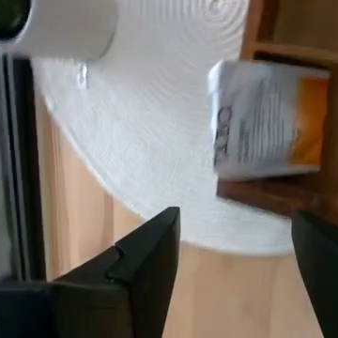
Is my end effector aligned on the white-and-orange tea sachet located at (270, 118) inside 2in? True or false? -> True.
